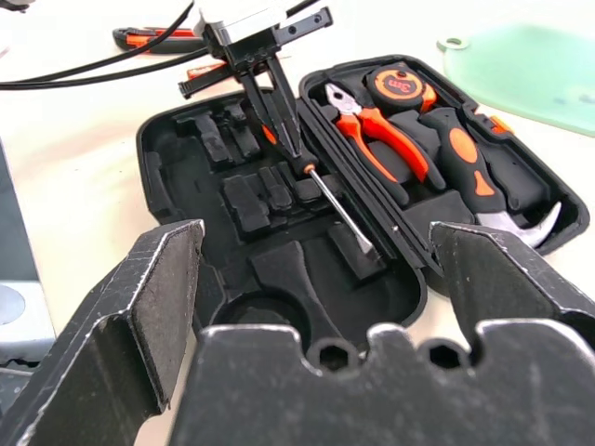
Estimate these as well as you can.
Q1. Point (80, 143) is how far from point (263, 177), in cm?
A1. About 18.4 centimetres.

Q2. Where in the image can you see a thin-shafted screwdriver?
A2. (340, 213)

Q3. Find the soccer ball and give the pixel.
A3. No soccer ball in this image.

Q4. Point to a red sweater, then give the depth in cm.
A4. Can't see any red sweater.

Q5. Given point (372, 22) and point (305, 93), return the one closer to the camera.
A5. Point (305, 93).

